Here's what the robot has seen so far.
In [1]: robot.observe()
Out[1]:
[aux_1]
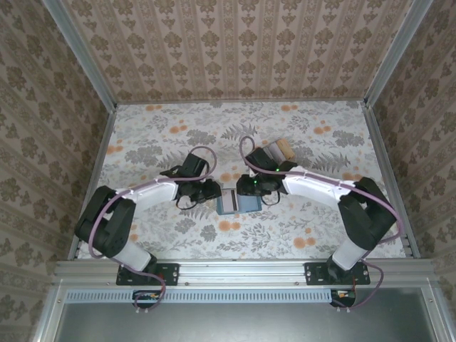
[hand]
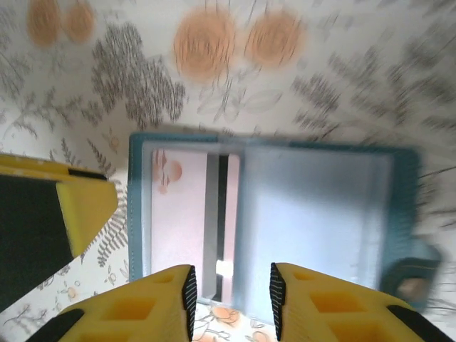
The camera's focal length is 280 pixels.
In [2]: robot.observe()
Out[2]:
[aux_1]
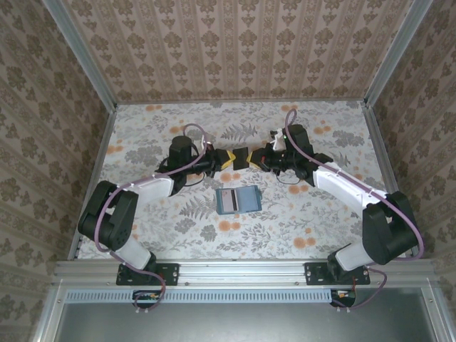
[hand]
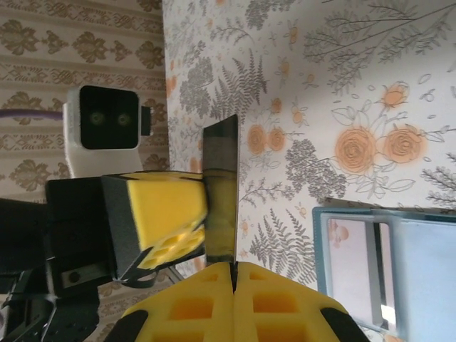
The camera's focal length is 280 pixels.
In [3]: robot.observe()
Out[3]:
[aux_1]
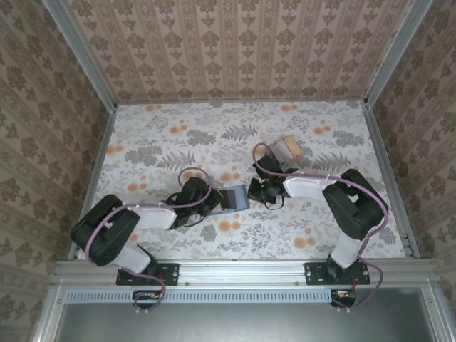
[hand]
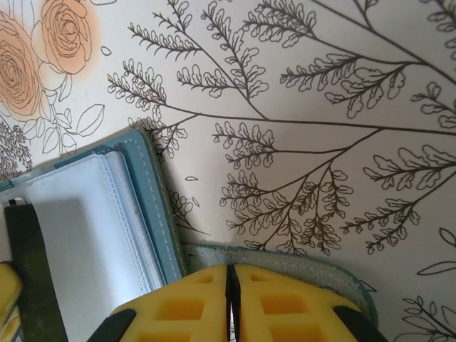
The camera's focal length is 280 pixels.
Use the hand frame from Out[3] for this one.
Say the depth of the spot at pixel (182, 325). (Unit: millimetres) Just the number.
58
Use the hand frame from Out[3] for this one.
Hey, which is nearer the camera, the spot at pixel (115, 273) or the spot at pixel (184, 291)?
spot at pixel (184, 291)
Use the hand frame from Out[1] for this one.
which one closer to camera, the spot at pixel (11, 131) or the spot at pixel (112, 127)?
spot at pixel (112, 127)
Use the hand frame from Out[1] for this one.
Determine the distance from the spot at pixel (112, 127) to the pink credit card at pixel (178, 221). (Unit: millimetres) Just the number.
86
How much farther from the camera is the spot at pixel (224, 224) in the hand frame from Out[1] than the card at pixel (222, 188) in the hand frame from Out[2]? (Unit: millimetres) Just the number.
38
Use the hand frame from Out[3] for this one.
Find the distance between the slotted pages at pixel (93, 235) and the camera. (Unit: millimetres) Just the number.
109
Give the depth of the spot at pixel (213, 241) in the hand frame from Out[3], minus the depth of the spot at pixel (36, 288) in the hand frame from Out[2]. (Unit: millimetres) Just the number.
-130
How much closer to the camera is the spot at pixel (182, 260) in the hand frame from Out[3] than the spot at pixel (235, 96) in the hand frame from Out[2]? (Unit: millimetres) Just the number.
311
